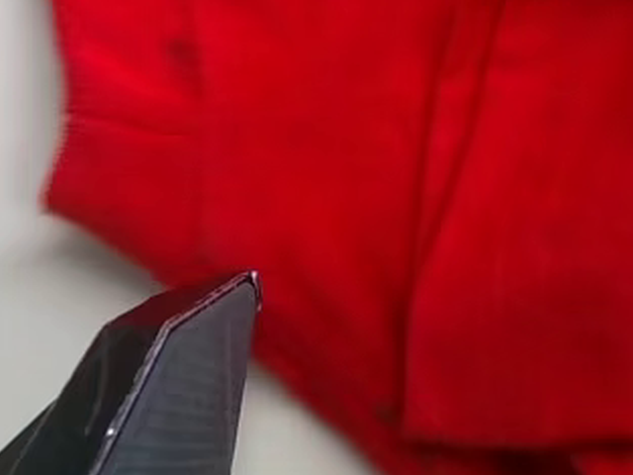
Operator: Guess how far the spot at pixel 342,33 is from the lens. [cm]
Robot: approx. 12.3 cm
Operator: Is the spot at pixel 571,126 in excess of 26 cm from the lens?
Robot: no
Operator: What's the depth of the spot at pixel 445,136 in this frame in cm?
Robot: approx. 11.2 cm
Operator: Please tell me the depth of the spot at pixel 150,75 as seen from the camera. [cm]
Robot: approx. 11.7 cm
